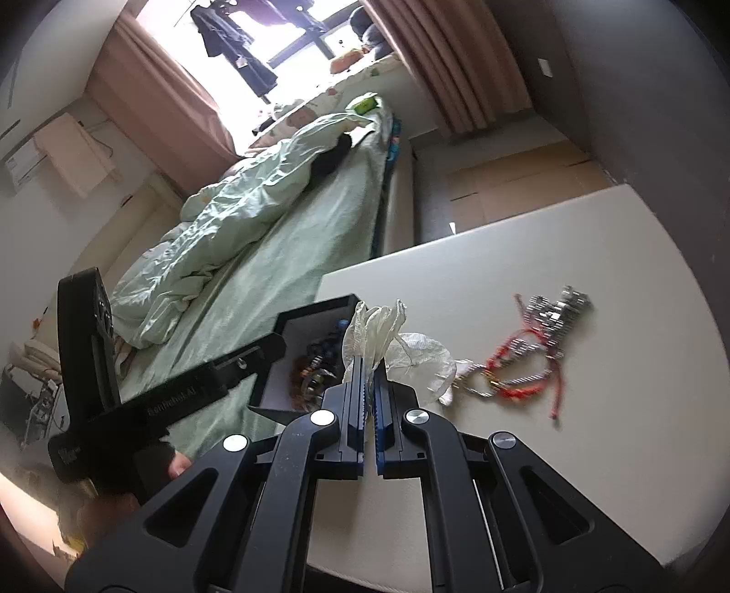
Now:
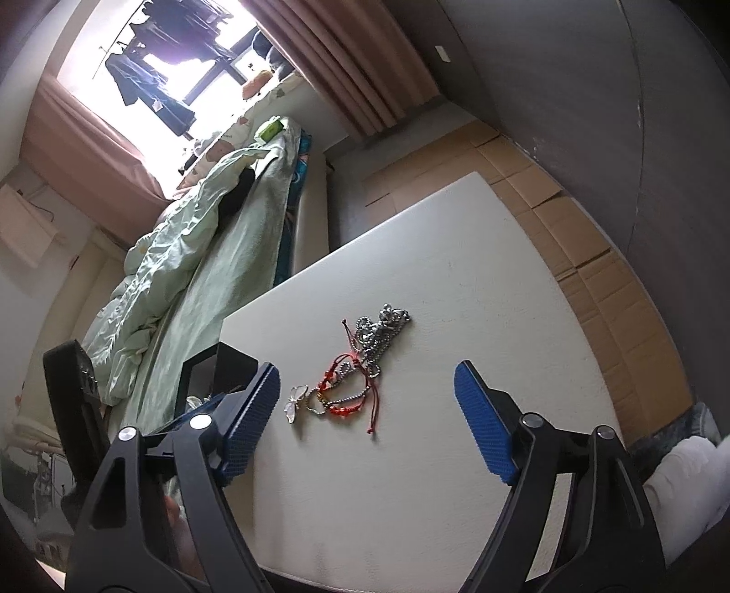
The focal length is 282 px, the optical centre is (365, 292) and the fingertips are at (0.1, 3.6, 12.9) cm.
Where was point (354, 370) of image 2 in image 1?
[533, 350]
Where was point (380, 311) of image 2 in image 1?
[562, 291]
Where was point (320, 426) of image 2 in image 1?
[484, 409]
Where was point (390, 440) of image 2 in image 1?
[574, 426]
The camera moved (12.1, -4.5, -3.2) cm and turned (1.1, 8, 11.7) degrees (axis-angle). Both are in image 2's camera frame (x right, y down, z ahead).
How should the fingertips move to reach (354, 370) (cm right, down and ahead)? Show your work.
Same point in image 1: (533, 350)
Lens distortion: too large to triangulate
Depth ≈ 24.1 cm
Right of the camera ≈ -1.0 cm
Down from the camera ≈ 6.9 cm
Offset = (right, down, depth) − fingertips = (-1.0, 6.9, 24.1) − (0.1, 3.6, 12.9) = (-1.1, 3.3, 11.2) cm
Is that point where the fingertips would close? no
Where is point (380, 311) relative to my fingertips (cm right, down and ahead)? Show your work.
Same point in image 1: (562, 291)
Lens distortion: too large to triangulate
Depth ≈ 24.4 cm
Right of the camera = (x − centre x) × depth / focal length = (380 − 365) × 24.4 / 282 = 1.3 cm
Down from the camera = (y − centre y) × depth / focal length = (311 − 292) × 24.4 / 282 = 1.6 cm
Offset = (right, down, depth) − fingertips = (1.3, 1.6, 24.4) − (0.1, 3.6, 12.9) = (1.2, -2.0, 11.5) cm
Is that point where the fingertips would close? no
